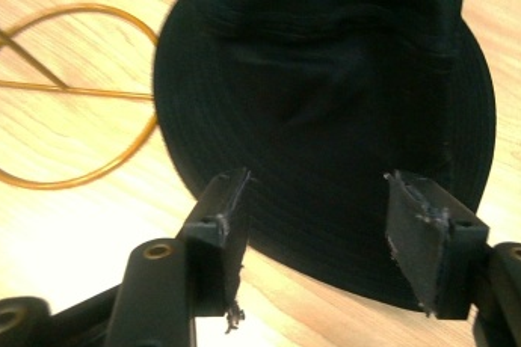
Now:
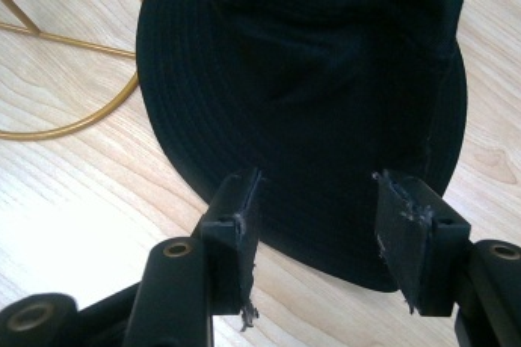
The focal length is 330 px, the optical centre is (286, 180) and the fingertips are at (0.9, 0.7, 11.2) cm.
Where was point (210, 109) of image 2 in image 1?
[225, 137]
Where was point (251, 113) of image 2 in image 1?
[265, 136]
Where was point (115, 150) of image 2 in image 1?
[141, 189]
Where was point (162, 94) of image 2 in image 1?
[179, 129]
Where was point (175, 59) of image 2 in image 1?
[188, 94]
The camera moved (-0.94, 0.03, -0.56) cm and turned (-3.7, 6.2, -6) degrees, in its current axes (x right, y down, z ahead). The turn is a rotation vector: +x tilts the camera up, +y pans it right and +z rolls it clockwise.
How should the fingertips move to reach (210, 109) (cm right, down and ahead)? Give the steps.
Same point in image 1: (225, 137)
Lens distortion: small
With the camera's turn undone = (225, 137) rotated by (3.7, -6.2, 6) degrees = (193, 105)
Disparity in x = 193 - 210 = -17 px
Pixels from centre = 193 - 286 = -93 px
Depth = (focal length * move right - pixels from centre * move ahead) / disparity = (330 * (-0.94) - (-93) * (-0.56)) / (-17) = (-310.2 - 52.08) / (-17) = -362.28 / (-17) = 21.3 cm
Right of the camera = (x - centre x) * depth / focal length = (210 - 286) * 21.3 / 330 = -4.9 cm
Down from the camera = (y - centre y) * depth / focal length = (109 - 180) * 21.3 / 330 = -4.6 cm
From the fingertips = (right, down, depth) - fingertips = (-4.9, -4.6, 21.3) - (0.9, 0.7, 11.2) = (-5.8, -5.3, 10.1) cm
If I closed now, would that point be between the fingertips? no
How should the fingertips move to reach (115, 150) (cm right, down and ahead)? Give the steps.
Same point in image 1: (141, 189)
Lens distortion: small
With the camera's turn undone = (141, 189) rotated by (3.7, -6.2, 6) degrees = (97, 150)
Disparity in x = 97 - 115 = -18 px
Pixels from centre = 97 - 286 = -189 px
Depth = (focal length * move right - pixels from centre * move ahead) / disparity = (330 * (-0.94) - (-189) * (-0.56)) / (-18) = (-310.2 - 105.84) / (-18) = -416.04 / (-18) = 23.1 cm
Right of the camera ~ -12.1 cm
Down from the camera ~ -2.2 cm
From the fingertips = (right, down, depth) - fingertips = (-12.1, -2.2, 23.1) - (0.9, 0.7, 11.2) = (-13.0, -2.9, 11.9) cm
If I closed now, would that point be between the fingertips? no
